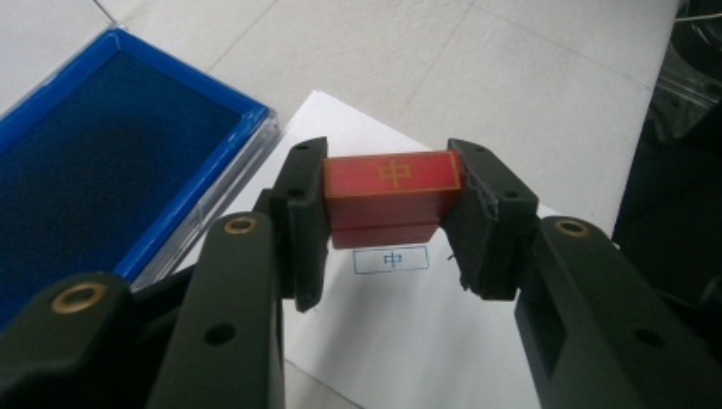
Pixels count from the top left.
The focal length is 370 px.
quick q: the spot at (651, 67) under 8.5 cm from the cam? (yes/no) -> No.
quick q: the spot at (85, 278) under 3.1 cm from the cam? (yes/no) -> No.
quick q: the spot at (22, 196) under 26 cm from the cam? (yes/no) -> Yes.
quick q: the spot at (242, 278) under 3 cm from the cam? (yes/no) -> No.
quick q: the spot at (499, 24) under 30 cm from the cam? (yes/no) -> Yes.
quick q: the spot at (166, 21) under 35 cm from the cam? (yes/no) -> Yes.
